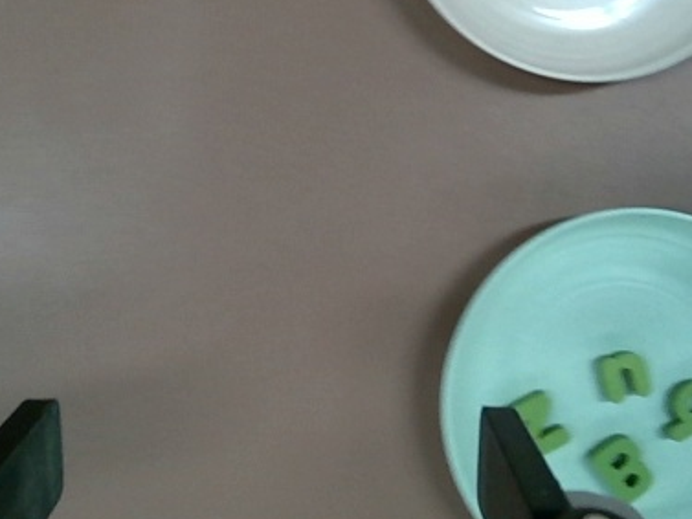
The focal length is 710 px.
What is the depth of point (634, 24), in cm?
38.5
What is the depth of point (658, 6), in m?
0.39
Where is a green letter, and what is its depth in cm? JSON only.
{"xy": [617, 464], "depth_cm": 37.0}
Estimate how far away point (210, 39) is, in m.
0.39
